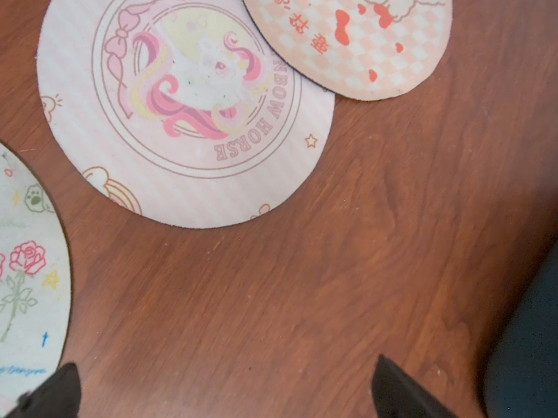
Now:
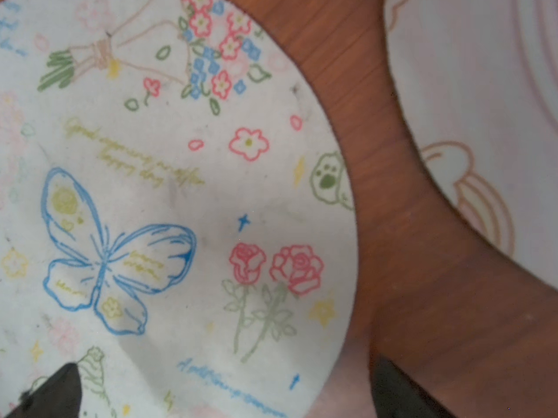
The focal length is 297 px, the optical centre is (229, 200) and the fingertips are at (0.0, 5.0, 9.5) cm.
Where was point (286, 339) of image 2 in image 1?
[31, 309]
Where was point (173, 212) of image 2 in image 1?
out of view
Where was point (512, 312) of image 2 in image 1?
[158, 244]
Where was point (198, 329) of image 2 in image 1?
out of view
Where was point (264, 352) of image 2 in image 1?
[17, 326]
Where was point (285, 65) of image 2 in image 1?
out of view
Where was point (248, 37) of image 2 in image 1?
out of view
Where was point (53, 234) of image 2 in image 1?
out of view
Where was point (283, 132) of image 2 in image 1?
[1, 179]
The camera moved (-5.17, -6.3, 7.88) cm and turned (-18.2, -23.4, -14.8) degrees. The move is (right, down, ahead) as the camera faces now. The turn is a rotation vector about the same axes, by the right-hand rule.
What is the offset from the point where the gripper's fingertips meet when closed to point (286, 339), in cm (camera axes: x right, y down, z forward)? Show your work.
In image 1: (31, 309)
Lens distortion: small
Without the rotation = (31, 309) rotated by (18.2, 23.4, 14.8) degrees = (173, 172)
Disparity in y = 172 − 339 = -167 px
Pixels from centre = 172 − 200 = -28 px
Depth = (focal length × move down − pixels from centre × move ahead) / disparity = (297 × (-6.3) − (-28) × 7.88) / (-167) = (-1871.1 − (-220.64)) / (-167) = -1650.46 / (-167) = 9.9 cm
Right of the camera ≈ 1.9 cm
Down from the camera ≈ 4.3 cm
From the fingertips = (right, down, depth) − fingertips = (1.9, 4.3, 9.9) − (0.0, 5.0, 9.5) = (1.9, -0.7, 0.4) cm
Would the fingertips close on that exact spot? maybe
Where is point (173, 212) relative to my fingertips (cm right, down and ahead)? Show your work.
In image 1: out of view, so can't triangulate
Estimated depth ≈ 9.8 cm
Right of the camera = (x − centre x) × depth / focal length = (173 − 229) × 9.8 / 297 = -1.8 cm
Down from the camera = (y − centre y) × depth / focal length = (212 − 200) × 9.8 / 297 = 0.4 cm
From the fingertips = (right, down, depth) − fingertips = (-1.8, 0.4, 9.8) − (0.0, 5.0, 9.5) = (-1.8, -4.6, 0.3) cm
Would the fingertips close on that exact spot? no
